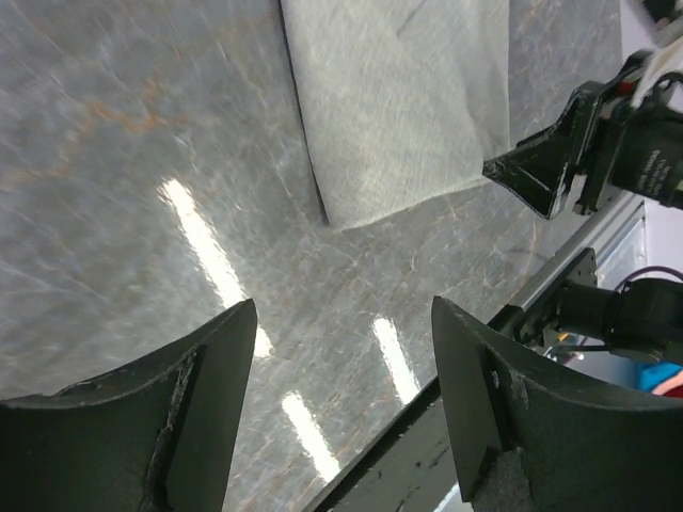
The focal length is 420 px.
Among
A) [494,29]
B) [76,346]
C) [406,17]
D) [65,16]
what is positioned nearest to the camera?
[65,16]

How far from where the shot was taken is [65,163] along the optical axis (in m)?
0.200

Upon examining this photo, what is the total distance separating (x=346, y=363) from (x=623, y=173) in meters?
0.240

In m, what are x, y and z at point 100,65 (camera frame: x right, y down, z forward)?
(-0.121, -0.094, 0.203)

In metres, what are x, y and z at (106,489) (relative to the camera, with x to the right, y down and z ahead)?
(-0.037, 0.035, 0.063)

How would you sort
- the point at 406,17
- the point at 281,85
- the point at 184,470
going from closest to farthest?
the point at 184,470
the point at 281,85
the point at 406,17

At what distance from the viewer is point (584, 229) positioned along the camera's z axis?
57.0 centimetres

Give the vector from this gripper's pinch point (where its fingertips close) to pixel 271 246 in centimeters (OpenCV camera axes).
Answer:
(-4.8, -2.6, 12.7)

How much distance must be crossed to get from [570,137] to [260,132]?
0.668ft

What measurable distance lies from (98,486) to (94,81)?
0.205 meters

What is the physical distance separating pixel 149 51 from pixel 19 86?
61 mm

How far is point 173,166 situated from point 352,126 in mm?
130

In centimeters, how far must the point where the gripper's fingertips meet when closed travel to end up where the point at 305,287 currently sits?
15.0

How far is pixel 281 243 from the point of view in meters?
0.280

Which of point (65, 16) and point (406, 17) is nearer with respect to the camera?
point (65, 16)

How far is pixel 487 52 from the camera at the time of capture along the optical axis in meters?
0.386

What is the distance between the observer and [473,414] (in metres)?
0.102

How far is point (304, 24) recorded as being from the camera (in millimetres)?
267

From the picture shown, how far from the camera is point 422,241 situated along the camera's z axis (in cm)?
36.7

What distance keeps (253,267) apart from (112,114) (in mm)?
115

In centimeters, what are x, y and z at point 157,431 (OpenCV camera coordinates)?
(-3.4, 3.1, 7.4)

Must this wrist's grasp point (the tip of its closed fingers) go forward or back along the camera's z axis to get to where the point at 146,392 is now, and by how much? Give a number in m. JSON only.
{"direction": "back", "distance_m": 0.077}

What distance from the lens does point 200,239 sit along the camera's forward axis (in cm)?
24.6

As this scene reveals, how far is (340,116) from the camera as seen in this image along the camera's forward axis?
29.4 cm

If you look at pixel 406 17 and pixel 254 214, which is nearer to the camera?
pixel 254 214

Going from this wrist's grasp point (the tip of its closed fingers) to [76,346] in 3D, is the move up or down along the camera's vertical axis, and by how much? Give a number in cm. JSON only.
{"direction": "down", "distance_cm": 2.7}

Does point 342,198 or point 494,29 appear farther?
point 494,29
